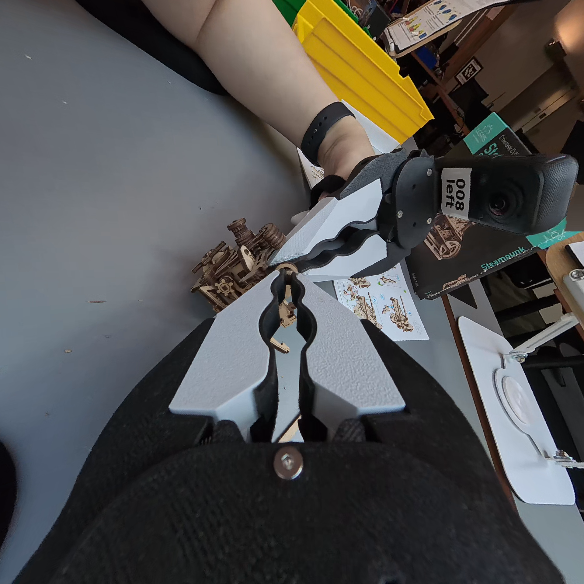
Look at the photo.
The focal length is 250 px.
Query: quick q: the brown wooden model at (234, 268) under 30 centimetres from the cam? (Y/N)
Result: Y
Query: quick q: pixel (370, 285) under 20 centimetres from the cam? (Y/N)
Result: N
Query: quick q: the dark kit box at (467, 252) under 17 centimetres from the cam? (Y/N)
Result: N
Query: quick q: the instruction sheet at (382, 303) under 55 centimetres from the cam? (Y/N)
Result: Y
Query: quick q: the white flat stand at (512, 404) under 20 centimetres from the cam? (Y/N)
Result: N
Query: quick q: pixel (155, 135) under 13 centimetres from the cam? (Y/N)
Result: N
